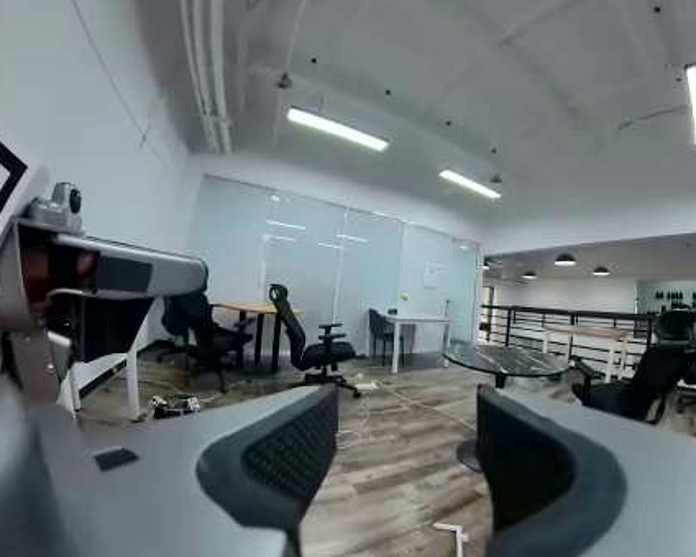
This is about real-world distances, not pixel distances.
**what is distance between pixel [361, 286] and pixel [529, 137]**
11.7 feet

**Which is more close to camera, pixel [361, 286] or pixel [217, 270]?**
pixel [217, 270]

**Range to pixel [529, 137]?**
9.1 feet

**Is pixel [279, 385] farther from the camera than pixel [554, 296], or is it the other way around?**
pixel [554, 296]

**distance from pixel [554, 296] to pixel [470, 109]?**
15.1 feet

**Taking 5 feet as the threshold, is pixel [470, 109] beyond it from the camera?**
yes

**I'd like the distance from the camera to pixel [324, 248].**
12.2 feet

